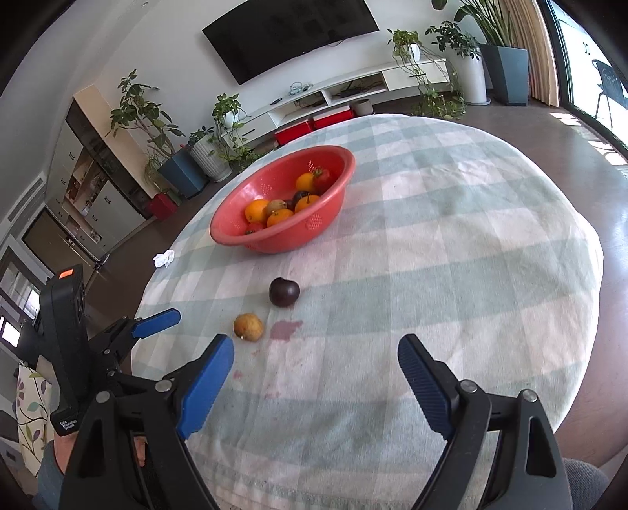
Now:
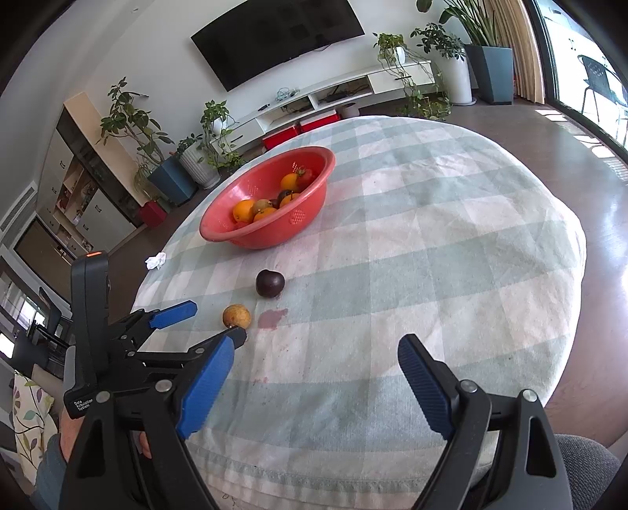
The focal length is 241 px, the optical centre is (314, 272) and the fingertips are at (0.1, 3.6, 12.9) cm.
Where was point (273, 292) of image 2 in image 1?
[287, 301]
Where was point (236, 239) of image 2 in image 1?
[248, 243]
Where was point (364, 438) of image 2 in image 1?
[377, 459]
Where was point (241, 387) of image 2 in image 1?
[251, 400]
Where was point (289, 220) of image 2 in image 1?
[306, 225]
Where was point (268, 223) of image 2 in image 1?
[284, 229]
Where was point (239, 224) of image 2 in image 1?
[251, 226]
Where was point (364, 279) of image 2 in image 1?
[384, 294]
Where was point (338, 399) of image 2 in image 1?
[354, 419]
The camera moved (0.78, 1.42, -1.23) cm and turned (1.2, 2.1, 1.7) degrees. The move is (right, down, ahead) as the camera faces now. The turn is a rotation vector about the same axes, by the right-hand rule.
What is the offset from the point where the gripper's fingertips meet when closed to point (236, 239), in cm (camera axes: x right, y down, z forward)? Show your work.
In image 1: (248, 243)
Lens distortion: too large to triangulate
Depth by eye: about 25.3 cm
Right of the camera: about -8.6 cm
Down from the camera: about -3.7 cm
Offset = (right, down, depth) - fingertips = (-8.6, -3.7, 25.3) - (0.1, 3.6, 12.9) = (-8.7, -7.3, 12.4) cm
Between the fingers? no
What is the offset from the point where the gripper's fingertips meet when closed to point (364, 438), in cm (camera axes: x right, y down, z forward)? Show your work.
In image 1: (377, 459)
Lens distortion: too large to triangulate
Depth by eye: about 12.8 cm
Right of the camera: about 3.2 cm
Down from the camera: about 10.8 cm
Offset = (right, down, depth) - fingertips = (3.2, 10.8, 12.8) - (0.1, 3.6, 12.9) = (3.1, 7.2, -0.1) cm
Between the fingers? no
